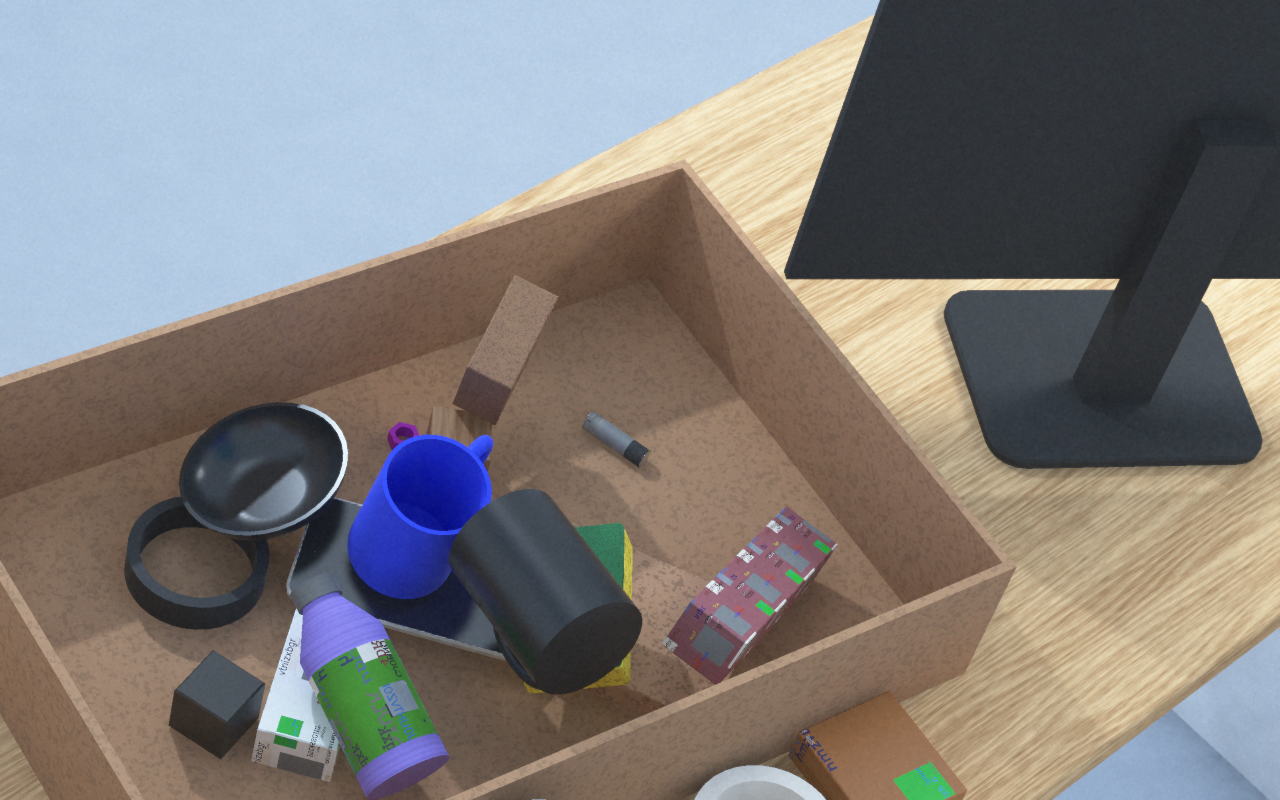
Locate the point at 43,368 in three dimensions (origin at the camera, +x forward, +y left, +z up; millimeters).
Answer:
(1941, 378, 20)

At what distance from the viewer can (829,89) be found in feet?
8.051

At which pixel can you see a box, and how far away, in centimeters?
[749, 595], 197.5 centimeters

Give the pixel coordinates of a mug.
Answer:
(544, 593)

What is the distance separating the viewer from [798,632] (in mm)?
2080

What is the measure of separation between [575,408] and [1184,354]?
48.6 centimetres

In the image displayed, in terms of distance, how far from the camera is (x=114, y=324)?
3.027 meters

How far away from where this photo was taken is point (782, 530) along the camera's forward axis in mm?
2068

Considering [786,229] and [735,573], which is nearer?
[735,573]

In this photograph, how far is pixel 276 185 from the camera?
3.198m

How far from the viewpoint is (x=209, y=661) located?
191.5cm

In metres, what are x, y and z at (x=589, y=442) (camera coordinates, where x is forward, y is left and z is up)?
(2.153, 0.035, -0.030)

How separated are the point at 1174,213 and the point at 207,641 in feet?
2.372

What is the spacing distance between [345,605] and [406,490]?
0.122 m

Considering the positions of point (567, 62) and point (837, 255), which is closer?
point (837, 255)

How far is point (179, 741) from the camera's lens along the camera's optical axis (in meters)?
1.920

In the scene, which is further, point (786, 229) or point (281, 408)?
point (786, 229)

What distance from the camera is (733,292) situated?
217.7 centimetres

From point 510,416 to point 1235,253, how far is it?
1.760ft
